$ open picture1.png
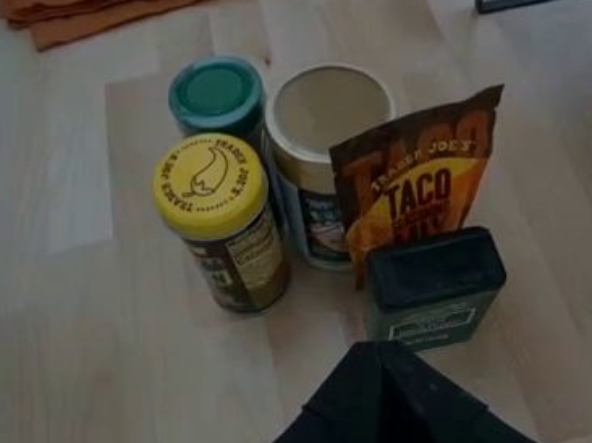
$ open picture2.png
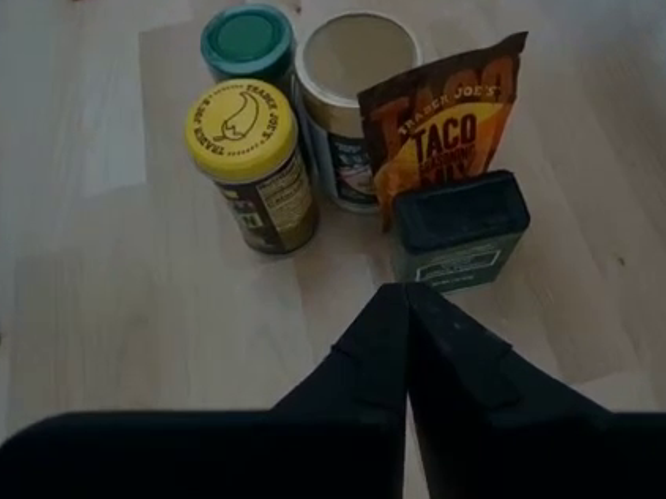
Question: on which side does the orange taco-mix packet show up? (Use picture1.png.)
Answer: Right.

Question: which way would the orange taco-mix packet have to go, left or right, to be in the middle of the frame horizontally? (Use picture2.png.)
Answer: Left.

